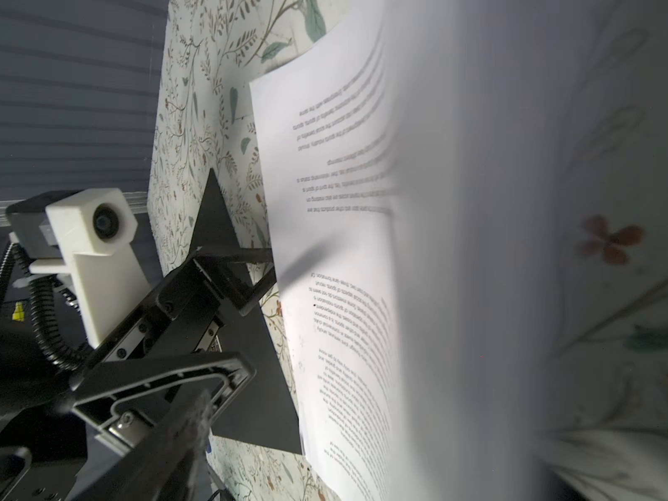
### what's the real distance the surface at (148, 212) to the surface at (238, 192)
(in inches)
28.8 in.

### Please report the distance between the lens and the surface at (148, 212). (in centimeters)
84.5 cm.

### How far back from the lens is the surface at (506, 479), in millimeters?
66 mm.

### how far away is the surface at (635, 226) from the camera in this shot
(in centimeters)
7.7 cm.

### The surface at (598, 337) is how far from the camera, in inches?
3.4 in.

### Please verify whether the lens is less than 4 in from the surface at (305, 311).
No.

